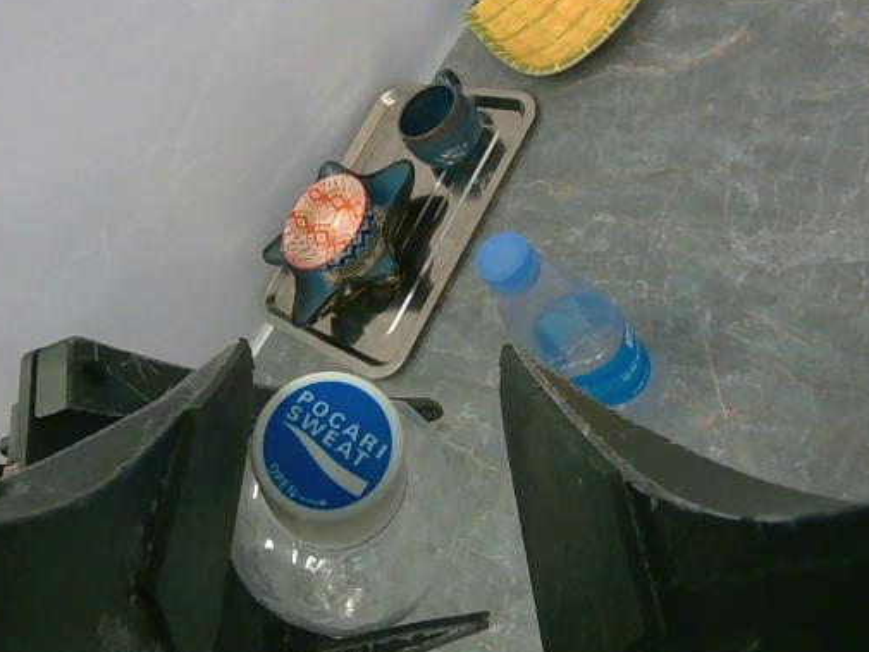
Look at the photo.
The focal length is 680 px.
how far apart the blue bottle @ column 558, row 317 and the blue cap @ column 510, row 264
Reply in plain English.
=> They're about 0.056 m apart.
Does the blue cap @ column 510, row 264 measure wider than 0.06 m across?
=> No.
What's the distance from my viewpoint to the blue cap @ column 510, row 264? Reply in plain English.
=> Maybe 0.372 m.
